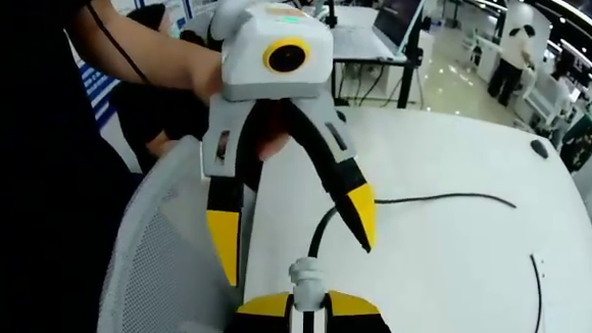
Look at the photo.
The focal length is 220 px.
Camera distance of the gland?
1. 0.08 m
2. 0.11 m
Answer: 2. 0.11 m
